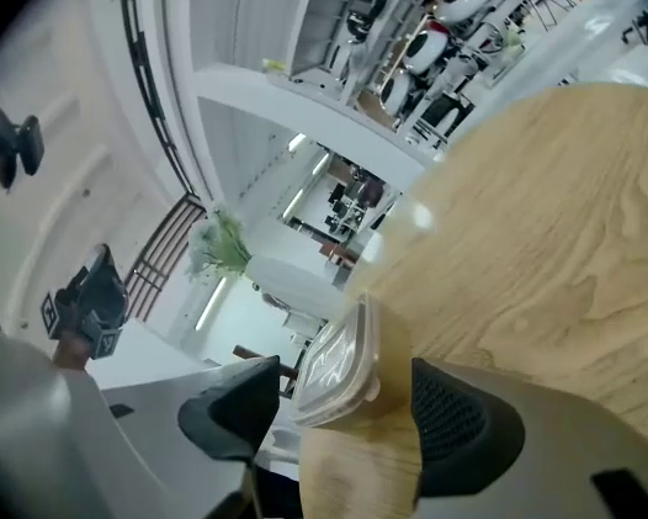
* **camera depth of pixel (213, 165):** 194 centimetres
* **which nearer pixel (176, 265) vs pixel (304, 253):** Pixel (176, 265)
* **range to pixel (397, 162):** 114 centimetres
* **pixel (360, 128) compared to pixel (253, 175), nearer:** Pixel (360, 128)
